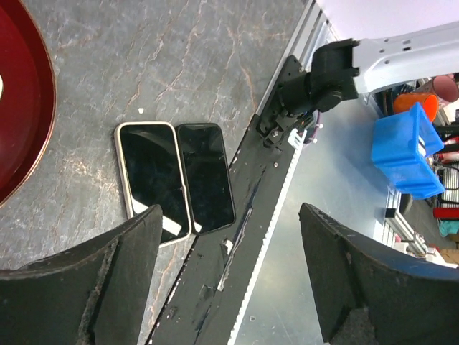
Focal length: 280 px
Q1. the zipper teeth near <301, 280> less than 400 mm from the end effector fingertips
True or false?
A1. The camera can't see the zipper teeth from here.

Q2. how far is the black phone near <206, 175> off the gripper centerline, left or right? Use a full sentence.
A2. The left/right gap between the gripper fingers and the black phone near <206, 175> measures 36 mm left.

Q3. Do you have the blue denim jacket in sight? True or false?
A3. False.

